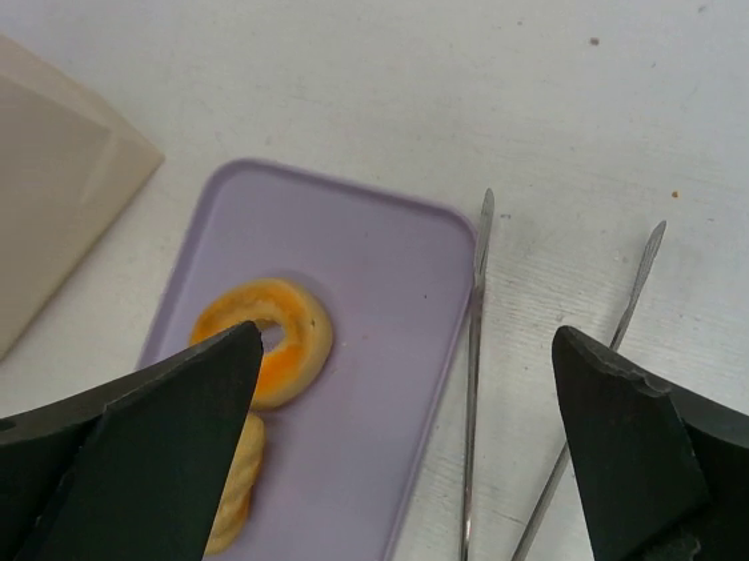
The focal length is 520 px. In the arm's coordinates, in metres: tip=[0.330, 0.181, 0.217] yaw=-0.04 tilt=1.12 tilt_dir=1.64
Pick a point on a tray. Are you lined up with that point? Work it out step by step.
Tray: pixel (387, 259)
Spot straight below the gripper: (483, 372)
Error right in the picture ≈ -0.065 m
Error up in the picture ≈ 0.077 m
Picture right, in the arm's axes = (cos(yaw), sin(yaw)) = (cos(-0.04), sin(-0.04)) = (0.999, -0.040)
Picture up, in the arm's axes = (-sin(yaw), cos(yaw)) = (0.040, 0.999)
Move = error right × picture right + error up × picture up = -0.065 × (0.999, -0.040) + 0.077 × (0.040, 0.999) = (-0.062, 0.080) m
New position = tip + move = (0.330, 0.181) + (-0.062, 0.080) = (0.268, 0.261) m
Length of the move = √((-0.062)² + 0.080²) = 0.101 m
Lined up (within 0.02 m)? 0.101 ≥ 0.02, so no
